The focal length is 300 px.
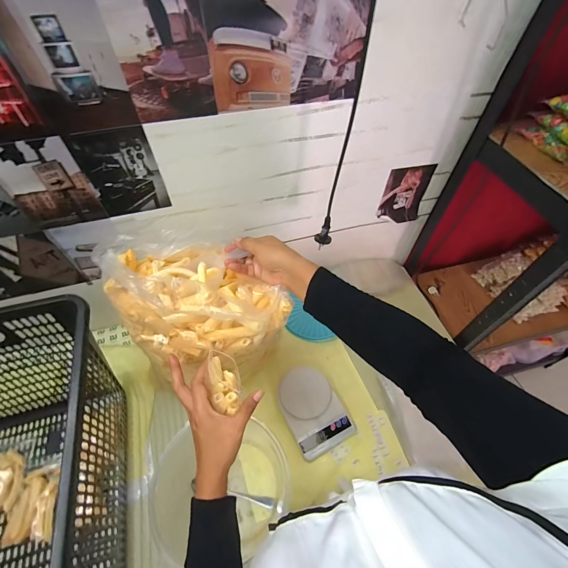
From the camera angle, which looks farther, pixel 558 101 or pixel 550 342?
pixel 550 342

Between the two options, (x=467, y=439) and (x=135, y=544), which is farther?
(x=135, y=544)

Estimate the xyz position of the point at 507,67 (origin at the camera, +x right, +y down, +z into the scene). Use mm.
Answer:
(393, -380, 527)

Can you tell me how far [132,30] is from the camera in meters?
0.375

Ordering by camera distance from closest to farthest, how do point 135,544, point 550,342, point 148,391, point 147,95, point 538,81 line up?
point 147,95 → point 538,81 → point 135,544 → point 148,391 → point 550,342

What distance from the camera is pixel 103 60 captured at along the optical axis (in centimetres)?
39.0

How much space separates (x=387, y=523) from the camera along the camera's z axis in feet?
0.839

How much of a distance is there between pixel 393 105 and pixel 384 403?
0.618 metres

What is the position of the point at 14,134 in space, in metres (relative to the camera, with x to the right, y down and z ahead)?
(-0.383, -0.213, 0.426)

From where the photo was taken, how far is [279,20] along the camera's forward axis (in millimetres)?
403

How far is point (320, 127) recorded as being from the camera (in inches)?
21.10

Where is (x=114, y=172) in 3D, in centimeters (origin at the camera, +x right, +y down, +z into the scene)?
(-28.7, -18.8, 50.8)

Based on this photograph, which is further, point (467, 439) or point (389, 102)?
point (389, 102)

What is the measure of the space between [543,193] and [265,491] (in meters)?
0.767

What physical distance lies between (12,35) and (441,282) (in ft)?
3.701

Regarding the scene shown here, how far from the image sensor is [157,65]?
0.410 m

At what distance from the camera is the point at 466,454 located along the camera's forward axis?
323mm

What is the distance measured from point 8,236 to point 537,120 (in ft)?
3.240

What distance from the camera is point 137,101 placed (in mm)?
437

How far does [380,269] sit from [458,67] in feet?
1.629

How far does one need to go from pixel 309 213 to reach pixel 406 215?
10.71 inches

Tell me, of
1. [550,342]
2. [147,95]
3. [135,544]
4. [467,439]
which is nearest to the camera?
[467,439]

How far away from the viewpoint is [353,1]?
0.407 meters
